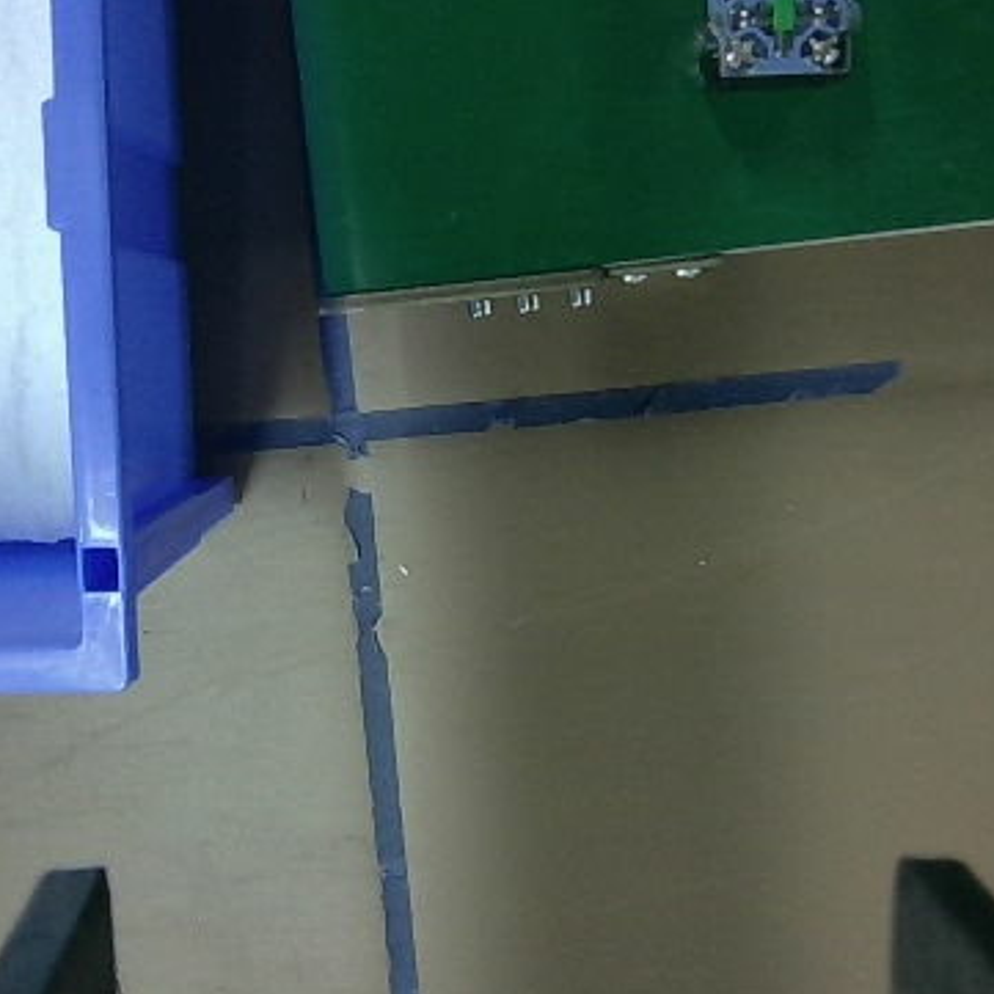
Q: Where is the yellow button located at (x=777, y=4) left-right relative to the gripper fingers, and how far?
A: 8.7 cm to the right, more or less.
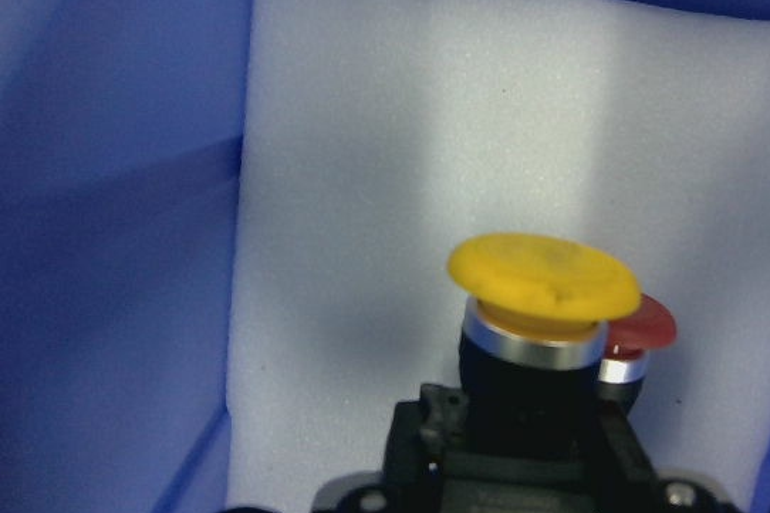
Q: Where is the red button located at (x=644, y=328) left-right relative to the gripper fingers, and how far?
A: 3.8 cm to the right, more or less.
